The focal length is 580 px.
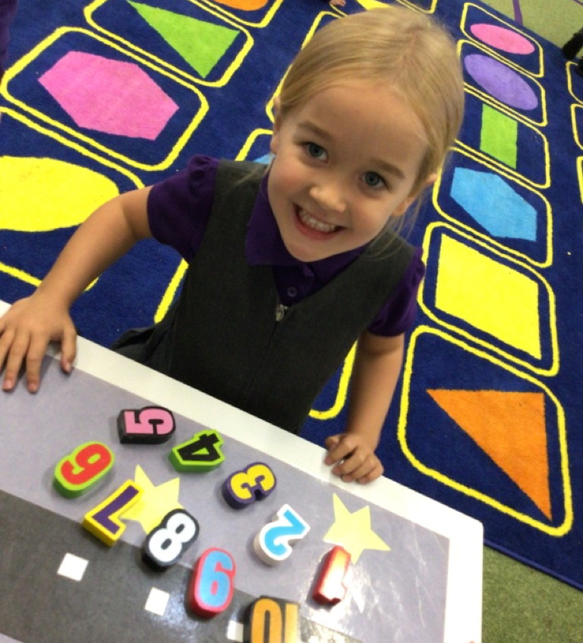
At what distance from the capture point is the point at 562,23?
2.73m

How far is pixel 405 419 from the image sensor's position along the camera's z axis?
1.19m

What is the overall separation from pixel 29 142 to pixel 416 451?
1001mm

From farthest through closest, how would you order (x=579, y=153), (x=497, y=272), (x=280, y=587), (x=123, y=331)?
(x=579, y=153) > (x=497, y=272) > (x=123, y=331) > (x=280, y=587)

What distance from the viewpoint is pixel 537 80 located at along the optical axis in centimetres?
224

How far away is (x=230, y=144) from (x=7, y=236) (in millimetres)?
573

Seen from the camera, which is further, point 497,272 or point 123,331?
point 497,272

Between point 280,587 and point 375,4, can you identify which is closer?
point 280,587

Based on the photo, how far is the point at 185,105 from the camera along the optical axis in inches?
55.7

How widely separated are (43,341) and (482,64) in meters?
2.10

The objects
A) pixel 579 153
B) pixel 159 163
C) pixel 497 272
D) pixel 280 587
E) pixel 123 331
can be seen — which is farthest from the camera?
pixel 579 153

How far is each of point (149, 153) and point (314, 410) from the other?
670 millimetres

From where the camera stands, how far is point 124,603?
0.39 metres

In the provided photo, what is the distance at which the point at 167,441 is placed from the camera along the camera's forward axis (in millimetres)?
478

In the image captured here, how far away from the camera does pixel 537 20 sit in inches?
104

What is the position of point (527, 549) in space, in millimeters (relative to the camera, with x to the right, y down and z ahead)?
(447, 432, 1103)

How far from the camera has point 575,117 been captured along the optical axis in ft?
7.17

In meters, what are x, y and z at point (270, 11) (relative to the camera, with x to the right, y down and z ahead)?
(-0.06, -0.96, 1.80)

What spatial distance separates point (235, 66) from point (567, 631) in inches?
59.5

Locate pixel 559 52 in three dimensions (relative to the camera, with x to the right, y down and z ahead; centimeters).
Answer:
(115, -115, 248)

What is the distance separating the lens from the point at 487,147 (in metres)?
1.85

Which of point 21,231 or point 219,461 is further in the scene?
point 21,231

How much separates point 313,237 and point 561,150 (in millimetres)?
1815
